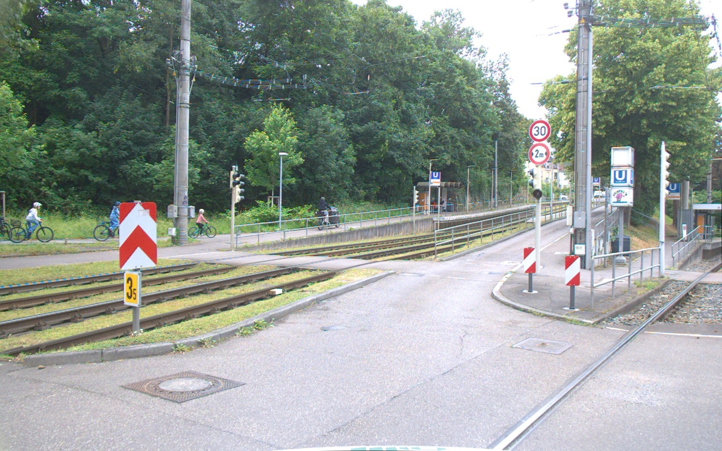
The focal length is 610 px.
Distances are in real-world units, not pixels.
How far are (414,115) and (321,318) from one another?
45.8 m

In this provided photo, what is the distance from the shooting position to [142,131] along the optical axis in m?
37.6

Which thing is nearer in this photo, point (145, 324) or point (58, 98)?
point (145, 324)

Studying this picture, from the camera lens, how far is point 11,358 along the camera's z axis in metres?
6.50

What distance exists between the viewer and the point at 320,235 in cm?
3064

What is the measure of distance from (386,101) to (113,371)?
43.6m

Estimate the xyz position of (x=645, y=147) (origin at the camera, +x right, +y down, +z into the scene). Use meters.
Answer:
(14.67, -3.73, 32.02)

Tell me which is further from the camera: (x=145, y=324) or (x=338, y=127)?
(x=338, y=127)

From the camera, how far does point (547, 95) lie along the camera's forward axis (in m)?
36.2

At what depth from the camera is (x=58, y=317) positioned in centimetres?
953

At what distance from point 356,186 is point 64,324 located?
38035 mm

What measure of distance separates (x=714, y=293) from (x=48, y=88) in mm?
37045

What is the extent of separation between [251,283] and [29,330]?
20.8 feet

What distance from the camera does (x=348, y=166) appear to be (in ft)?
139

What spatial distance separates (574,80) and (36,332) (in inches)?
668

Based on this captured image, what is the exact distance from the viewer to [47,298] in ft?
38.3

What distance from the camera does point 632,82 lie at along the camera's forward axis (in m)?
30.6

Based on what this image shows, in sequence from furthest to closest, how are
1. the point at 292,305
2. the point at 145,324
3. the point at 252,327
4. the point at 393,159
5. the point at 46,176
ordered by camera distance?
the point at 393,159
the point at 46,176
the point at 292,305
the point at 145,324
the point at 252,327

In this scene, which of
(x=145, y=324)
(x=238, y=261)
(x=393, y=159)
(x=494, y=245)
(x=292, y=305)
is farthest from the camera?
(x=393, y=159)

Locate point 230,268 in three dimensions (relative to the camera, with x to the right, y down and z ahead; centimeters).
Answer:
(-407, 133, 1810)

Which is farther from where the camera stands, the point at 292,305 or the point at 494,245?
the point at 494,245

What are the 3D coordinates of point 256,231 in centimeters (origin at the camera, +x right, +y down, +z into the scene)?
(-581, 50, 3186)

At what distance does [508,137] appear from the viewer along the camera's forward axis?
74174 millimetres
